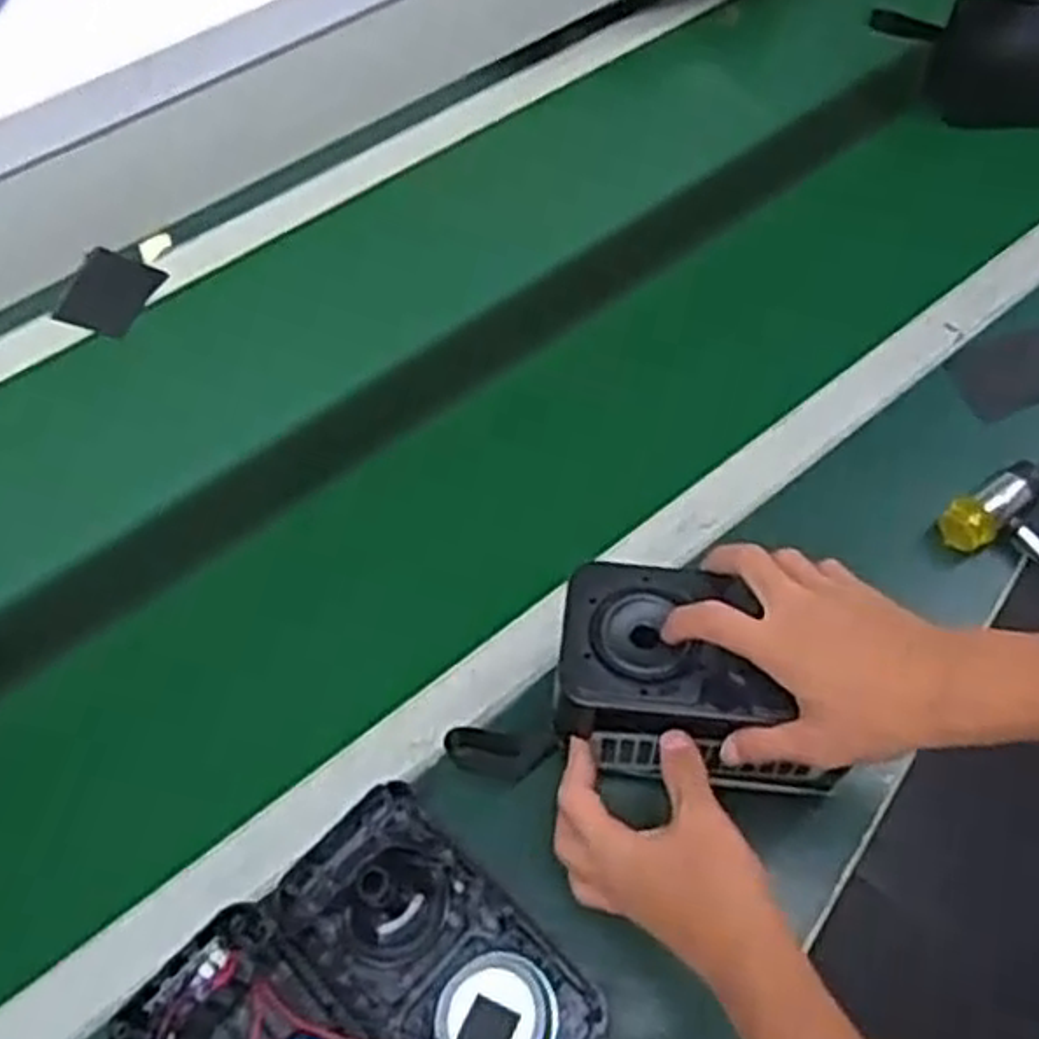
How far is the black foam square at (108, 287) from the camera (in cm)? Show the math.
Endpoints: (135, 247), (75, 328)
Actual size ≈ 2.9 cm
Size in the image = sqrt((135 - 75)^2 + (328 - 247)^2) = 101 px
Focal length ≈ 1050 px
Distance from the camera = focal length * actual size / size in the image = 1050 * 2.9 / 101 = 30.1 cm
